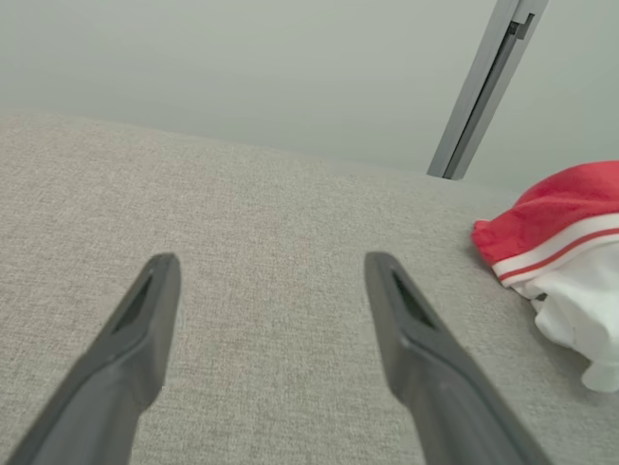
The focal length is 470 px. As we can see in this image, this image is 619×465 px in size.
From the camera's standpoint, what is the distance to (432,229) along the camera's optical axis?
354mm

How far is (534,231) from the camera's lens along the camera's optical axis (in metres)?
0.292

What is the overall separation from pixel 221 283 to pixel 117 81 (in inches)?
21.05

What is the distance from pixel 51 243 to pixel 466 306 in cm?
23.7

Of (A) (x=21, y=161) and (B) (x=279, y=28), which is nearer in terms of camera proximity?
(A) (x=21, y=161)

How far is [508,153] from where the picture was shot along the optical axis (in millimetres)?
768

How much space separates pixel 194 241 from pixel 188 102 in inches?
18.57

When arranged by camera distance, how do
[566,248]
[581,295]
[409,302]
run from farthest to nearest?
[566,248] → [581,295] → [409,302]

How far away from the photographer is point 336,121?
28.20 inches

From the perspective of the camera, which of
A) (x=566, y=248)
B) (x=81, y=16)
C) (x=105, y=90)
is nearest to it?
(x=566, y=248)

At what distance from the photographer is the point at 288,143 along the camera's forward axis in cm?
73.3

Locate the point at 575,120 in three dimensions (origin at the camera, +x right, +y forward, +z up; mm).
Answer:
(411, 736, 174)

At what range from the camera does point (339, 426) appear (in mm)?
202

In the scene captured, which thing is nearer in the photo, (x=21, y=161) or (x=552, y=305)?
(x=552, y=305)

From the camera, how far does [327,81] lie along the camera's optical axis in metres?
0.680

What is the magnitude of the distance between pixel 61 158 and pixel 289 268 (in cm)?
19.7

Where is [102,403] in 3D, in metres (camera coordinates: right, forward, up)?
(-0.030, 0.068, -0.025)

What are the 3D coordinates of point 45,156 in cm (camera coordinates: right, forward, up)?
(-19.4, 33.3, 5.6)

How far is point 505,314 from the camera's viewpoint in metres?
0.284

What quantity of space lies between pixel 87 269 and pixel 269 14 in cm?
50.0

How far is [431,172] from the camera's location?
2.538ft

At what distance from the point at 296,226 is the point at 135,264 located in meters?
0.109

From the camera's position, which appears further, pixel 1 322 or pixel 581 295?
pixel 581 295
